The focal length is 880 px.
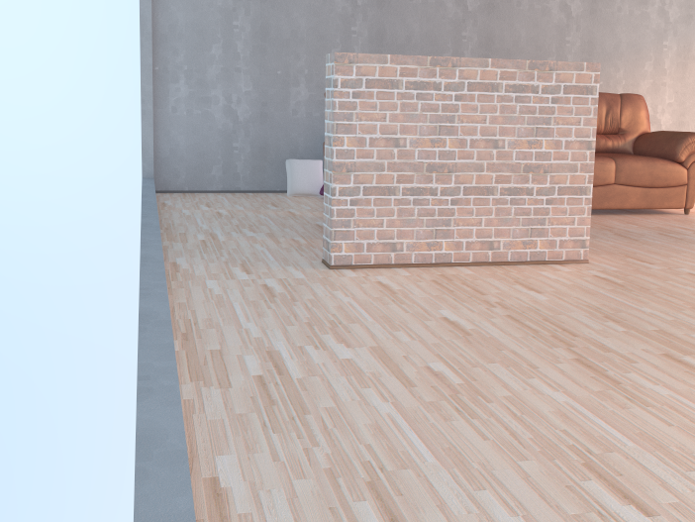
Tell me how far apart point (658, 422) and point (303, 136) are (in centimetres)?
590

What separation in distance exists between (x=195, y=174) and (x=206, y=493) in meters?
6.09

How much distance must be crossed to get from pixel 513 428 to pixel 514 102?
2521 millimetres

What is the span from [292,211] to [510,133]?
98.8 inches

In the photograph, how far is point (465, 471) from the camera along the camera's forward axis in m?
2.00

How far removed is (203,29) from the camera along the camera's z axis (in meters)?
7.54

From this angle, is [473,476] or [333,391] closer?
[473,476]

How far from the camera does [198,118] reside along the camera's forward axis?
7.66 metres

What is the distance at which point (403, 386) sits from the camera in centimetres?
259

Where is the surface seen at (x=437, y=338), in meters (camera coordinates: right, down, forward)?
(0.32, 0.27, 3.12)

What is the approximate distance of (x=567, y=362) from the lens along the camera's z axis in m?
2.86

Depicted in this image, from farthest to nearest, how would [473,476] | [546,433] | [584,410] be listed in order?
1. [584,410]
2. [546,433]
3. [473,476]

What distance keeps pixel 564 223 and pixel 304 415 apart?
2667 millimetres

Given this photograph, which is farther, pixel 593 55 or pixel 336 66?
pixel 593 55

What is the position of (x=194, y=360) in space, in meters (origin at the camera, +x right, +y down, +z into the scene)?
(-0.49, 0.31, 2.81)

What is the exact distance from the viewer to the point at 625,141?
290 inches

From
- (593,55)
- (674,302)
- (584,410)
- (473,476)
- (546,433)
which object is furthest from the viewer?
(593,55)

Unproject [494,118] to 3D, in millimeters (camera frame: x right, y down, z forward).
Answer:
(746, -723, 4418)

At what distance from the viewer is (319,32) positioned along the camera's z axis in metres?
7.76

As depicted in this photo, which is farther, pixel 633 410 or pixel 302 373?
pixel 302 373

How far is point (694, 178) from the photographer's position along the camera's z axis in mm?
6889

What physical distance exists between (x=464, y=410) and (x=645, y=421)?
478 millimetres

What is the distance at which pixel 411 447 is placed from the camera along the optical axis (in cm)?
214
